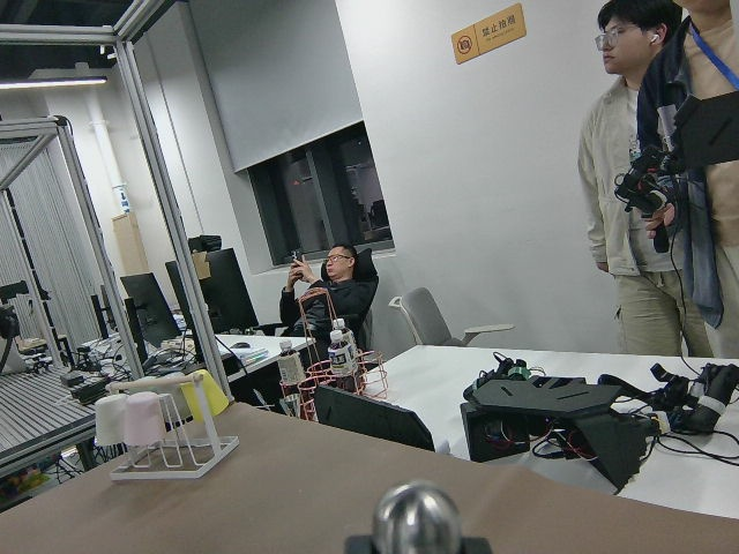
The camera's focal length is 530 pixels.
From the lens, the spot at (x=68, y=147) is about 1682 millimetres away.
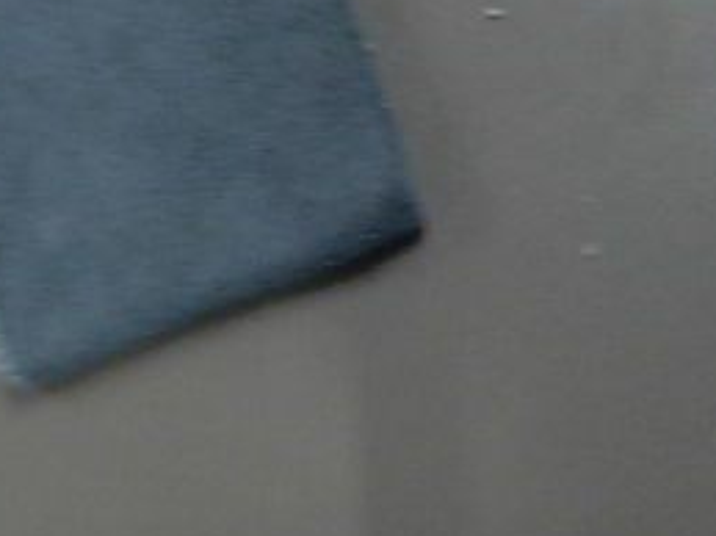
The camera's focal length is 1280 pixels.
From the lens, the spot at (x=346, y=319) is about 327 millimetres away.
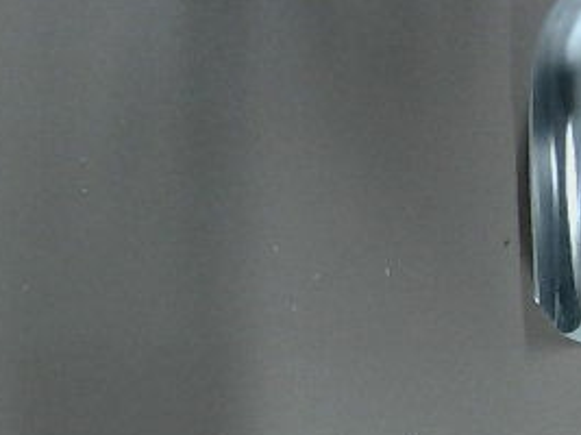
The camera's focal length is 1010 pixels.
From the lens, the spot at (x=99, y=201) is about 387 millimetres away.
